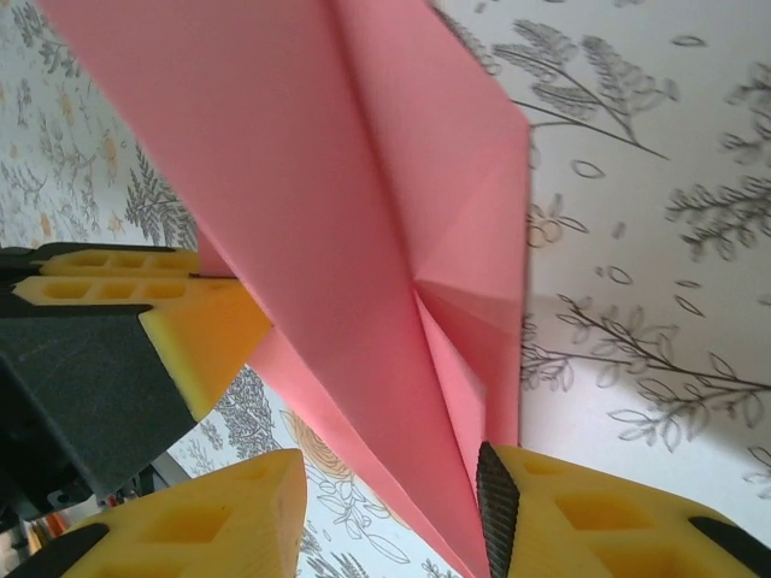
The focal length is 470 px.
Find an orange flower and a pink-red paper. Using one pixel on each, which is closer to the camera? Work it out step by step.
Orange flower: at (315, 448), depth ≈ 19.6 cm
Pink-red paper: at (341, 151), depth ≈ 12.3 cm
Depths: 12.3 < 19.6
Closer to the camera: pink-red paper
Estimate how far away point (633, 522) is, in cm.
6.5
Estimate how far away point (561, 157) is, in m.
0.102
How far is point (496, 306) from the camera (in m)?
0.121
